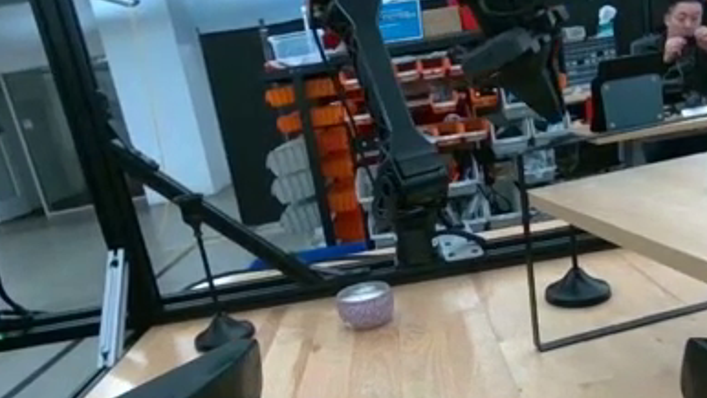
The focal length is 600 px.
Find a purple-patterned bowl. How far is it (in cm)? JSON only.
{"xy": [365, 309], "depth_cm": 63.4}
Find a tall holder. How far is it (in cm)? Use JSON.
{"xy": [222, 323], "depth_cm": 69.2}
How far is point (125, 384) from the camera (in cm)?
61.4
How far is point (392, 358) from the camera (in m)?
0.567
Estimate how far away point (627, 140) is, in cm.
224.5
